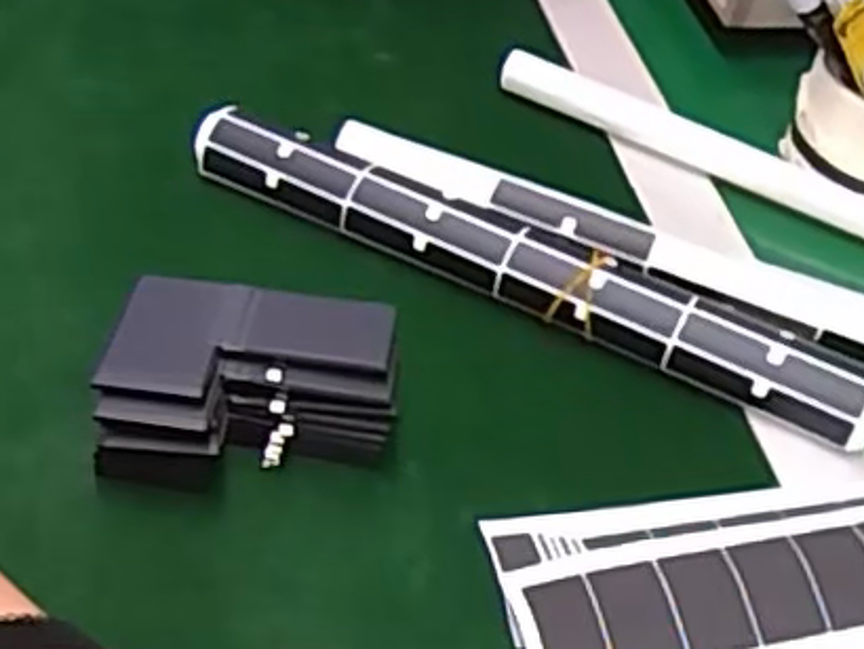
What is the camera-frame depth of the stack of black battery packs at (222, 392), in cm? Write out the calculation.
Opposite edges: (91, 382), (395, 382)
Real size parallel to the image plane ~ 10.6 cm
Size in pixels = 395 - 91 = 304 px
Focal length ~ 1240 px
Distance = focal length * real size / size in pixels = 1240 * 10.6 / 304 = 43.2 cm
